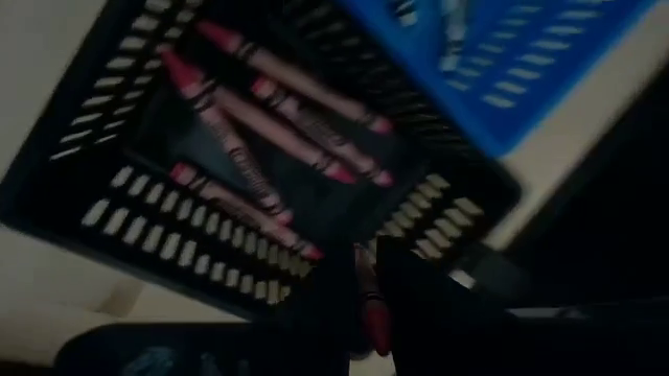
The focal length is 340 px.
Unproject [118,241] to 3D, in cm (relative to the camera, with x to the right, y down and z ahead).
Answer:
(-7.4, 1.7, 11.3)

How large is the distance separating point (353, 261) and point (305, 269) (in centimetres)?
10.1

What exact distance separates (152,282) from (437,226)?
0.410 ft

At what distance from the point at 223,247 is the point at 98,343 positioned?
4.62 inches

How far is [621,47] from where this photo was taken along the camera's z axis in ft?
0.623

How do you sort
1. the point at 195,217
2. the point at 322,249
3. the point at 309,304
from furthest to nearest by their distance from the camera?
the point at 322,249 > the point at 195,217 > the point at 309,304

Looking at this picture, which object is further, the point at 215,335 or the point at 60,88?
the point at 60,88

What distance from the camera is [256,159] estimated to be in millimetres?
159

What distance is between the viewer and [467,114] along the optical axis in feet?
0.383

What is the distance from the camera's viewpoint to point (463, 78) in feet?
0.515

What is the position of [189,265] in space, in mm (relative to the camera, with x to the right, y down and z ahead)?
(-56, 28, 128)

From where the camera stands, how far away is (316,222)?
7.26 inches

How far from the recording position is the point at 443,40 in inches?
6.11

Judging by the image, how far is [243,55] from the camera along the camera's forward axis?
0.135 meters

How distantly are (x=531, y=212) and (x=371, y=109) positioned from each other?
0.146 m

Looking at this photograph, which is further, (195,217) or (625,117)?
(625,117)

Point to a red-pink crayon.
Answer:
(368,306)

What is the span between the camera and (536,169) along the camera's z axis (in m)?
0.215
